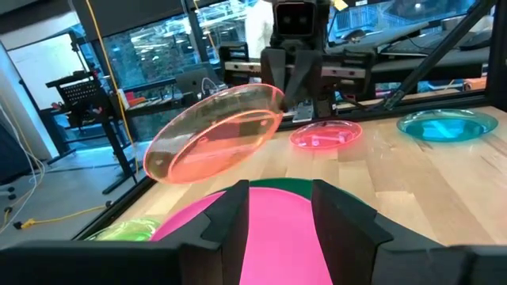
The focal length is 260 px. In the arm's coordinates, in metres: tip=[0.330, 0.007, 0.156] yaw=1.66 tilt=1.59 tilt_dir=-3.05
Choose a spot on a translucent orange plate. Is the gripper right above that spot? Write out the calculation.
Translucent orange plate: pixel (250, 101)
Spot straight below the gripper: below the image
Gap right in the image ≈ -0.010 m
Gap up in the image ≈ 0.102 m
Image right, in the arm's axes = (cos(yaw), sin(yaw)) = (cos(1.66), sin(1.66)) = (-0.089, 0.996)
Image up, in the arm's axes = (-sin(yaw), cos(yaw)) = (-0.996, -0.089)
Move = gap right × image right + gap up × image up = -0.010 × (-0.089, 0.996) + 0.102 × (-0.996, -0.089) = (-0.101, -0.019) m
Goal = tip + move = (0.330, 0.007) + (-0.101, -0.019) = (0.229, -0.012) m
Length of the move = √((-0.101)² + (-0.019)²) = 0.103 m
Lined up (within 0.02 m)? 0.103 ≥ 0.02, so no
